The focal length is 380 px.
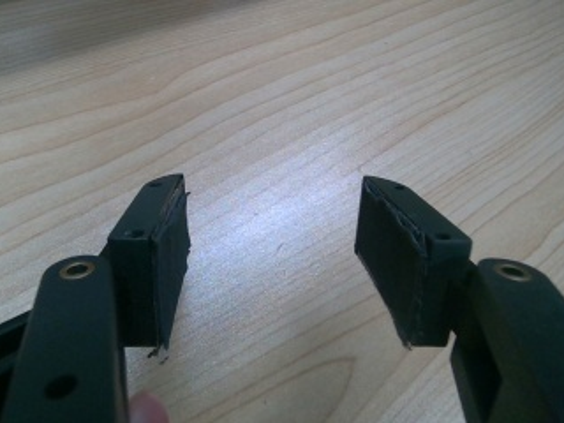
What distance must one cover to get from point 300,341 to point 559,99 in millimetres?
195

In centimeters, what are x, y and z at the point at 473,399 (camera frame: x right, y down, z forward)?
(3.3, 3.3, 6.9)

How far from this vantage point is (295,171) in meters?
0.15

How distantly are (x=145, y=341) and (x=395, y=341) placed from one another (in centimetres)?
8.3

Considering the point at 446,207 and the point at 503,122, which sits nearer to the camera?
the point at 446,207

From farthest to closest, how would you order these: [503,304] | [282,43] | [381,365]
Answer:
[282,43] > [381,365] > [503,304]

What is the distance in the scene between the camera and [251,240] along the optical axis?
0.13 m

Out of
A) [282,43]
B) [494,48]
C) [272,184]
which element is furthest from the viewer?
[494,48]

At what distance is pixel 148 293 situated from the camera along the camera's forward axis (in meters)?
0.08

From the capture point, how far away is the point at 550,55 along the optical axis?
23.2cm

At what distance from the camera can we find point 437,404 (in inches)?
4.76

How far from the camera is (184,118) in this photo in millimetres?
148

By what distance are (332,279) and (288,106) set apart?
77 millimetres

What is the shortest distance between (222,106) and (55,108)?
64 millimetres

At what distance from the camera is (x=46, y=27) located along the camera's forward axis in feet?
0.50

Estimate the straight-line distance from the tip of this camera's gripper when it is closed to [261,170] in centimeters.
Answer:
4.0

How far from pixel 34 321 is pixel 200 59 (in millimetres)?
137

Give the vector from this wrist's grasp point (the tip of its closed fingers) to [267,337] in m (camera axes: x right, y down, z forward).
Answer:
(0.000, 0.043, 0.010)

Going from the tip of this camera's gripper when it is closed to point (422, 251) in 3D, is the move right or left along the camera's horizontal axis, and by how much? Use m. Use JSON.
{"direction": "right", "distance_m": 0.032}

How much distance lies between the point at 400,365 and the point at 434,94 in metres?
0.13

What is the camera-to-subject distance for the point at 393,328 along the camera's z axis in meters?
0.13

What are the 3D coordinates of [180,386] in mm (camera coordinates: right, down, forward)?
(-29, 49, 105)

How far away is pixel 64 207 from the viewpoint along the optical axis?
0.12 m

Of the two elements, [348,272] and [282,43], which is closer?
[348,272]

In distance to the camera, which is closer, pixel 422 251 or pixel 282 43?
pixel 422 251

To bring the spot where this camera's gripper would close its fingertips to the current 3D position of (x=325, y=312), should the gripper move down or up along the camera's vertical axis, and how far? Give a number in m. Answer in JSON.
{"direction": "down", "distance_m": 0.037}

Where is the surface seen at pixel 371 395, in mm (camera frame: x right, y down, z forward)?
(26, 55, 117)
